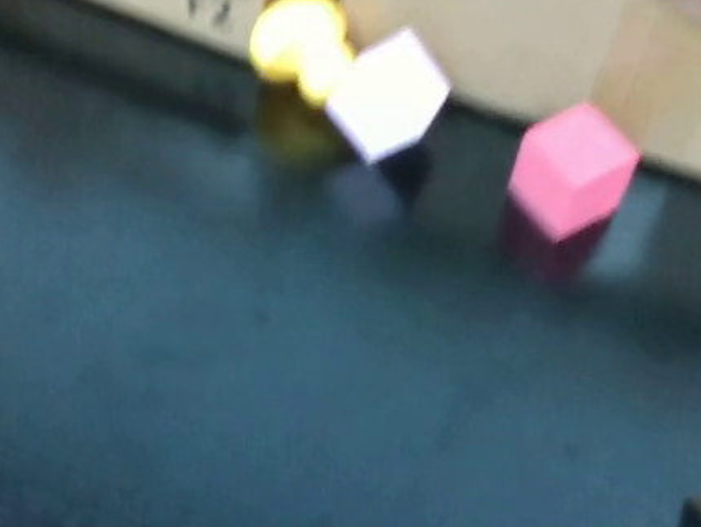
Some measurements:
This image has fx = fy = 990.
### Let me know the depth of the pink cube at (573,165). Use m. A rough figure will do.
0.43 meters

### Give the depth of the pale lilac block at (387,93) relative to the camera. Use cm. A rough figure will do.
47 centimeters

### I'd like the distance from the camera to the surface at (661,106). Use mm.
452 millimeters

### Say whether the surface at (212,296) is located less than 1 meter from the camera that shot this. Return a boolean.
true

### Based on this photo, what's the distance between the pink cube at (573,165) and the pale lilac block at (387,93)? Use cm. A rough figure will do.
10 centimeters

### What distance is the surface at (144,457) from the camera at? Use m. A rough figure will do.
0.37 meters

